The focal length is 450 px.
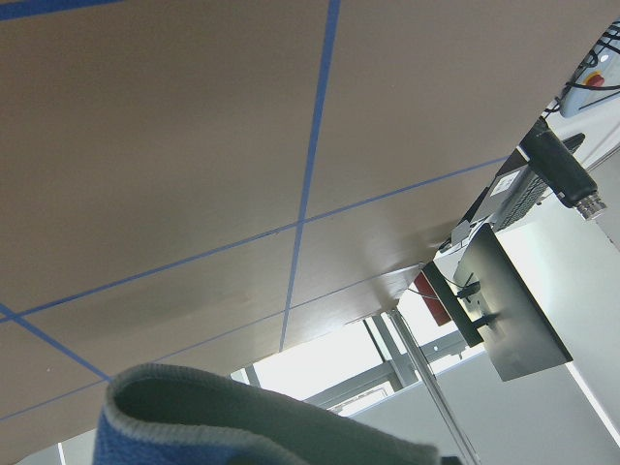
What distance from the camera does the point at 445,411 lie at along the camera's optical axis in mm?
1335

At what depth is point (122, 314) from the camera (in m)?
0.695

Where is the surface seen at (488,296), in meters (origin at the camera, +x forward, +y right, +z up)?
(1.103, 0.436, -0.151)

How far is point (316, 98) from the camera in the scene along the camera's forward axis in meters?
0.455

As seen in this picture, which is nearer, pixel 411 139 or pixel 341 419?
pixel 341 419

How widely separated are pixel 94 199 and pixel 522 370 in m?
1.036

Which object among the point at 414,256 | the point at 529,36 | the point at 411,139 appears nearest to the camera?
the point at 529,36

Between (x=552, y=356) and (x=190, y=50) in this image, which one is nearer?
(x=190, y=50)

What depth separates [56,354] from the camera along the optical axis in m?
0.719

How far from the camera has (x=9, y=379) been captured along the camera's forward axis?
727 mm

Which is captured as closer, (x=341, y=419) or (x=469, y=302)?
(x=341, y=419)

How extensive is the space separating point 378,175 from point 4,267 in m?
0.475

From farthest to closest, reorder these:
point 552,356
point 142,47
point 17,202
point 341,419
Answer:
point 552,356 > point 17,202 > point 142,47 > point 341,419

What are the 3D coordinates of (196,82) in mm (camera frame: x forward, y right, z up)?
(376, -95, 127)

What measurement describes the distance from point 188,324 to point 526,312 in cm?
69.0

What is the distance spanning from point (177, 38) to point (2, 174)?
18.9 centimetres

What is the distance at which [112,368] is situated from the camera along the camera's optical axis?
2.908ft

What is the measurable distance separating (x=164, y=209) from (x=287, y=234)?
0.748 ft

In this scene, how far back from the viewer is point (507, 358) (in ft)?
3.798

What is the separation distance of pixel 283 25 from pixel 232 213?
0.877 ft

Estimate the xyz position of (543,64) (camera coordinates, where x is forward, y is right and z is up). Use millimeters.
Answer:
(578, 300, 220)

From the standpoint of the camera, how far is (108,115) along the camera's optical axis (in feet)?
1.206

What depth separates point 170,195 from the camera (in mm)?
492
